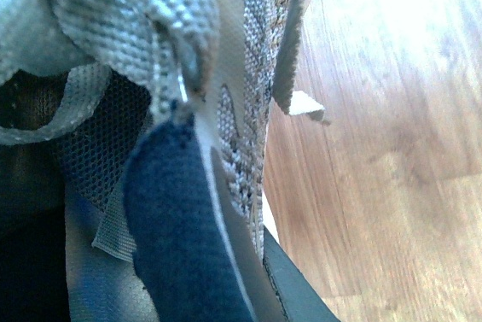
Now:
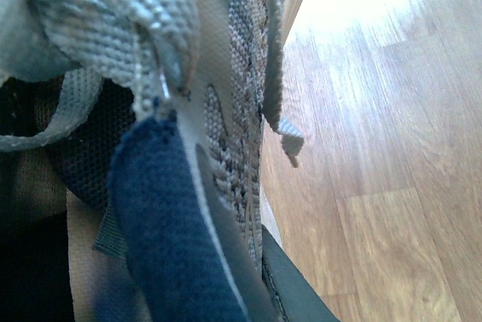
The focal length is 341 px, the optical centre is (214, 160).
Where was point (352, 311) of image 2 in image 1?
[354, 266]
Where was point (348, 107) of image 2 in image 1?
[351, 38]
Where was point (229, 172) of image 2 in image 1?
moved
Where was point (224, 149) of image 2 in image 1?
moved
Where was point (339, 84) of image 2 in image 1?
[340, 12]
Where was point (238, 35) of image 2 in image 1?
moved
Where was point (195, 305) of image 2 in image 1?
on the gripper
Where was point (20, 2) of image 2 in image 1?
moved
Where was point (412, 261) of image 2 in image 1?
[420, 211]
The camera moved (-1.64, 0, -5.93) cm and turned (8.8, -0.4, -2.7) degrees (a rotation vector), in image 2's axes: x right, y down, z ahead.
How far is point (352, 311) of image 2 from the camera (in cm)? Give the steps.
Same point in image 1: (354, 266)
Lens distortion: small
With the camera's turn undone = (354, 266) rotated by (-8.8, 0.4, 2.7) degrees = (359, 334)
Shift in y = 334 - 311 = 23 px
Pixels from centre = 334 - 160 = 174 px
Depth = (focal length * move down - pixels from centre * move ahead) / shift = (341 * 0 - 174 * (-5.93)) / 23 = (0 - (-1031.82)) / 23 = 1031.82 / 23 = 44.9 cm
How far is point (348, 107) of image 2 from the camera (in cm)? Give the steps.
Same point in image 1: (351, 38)
Lens distortion: small
With the camera's turn undone = (351, 38) rotated by (-8.8, 0.4, 2.7) degrees = (352, 100)
Shift in y = 100 - 107 = -7 px, too small to triangulate
Estimated depth ≈ 55.1 cm
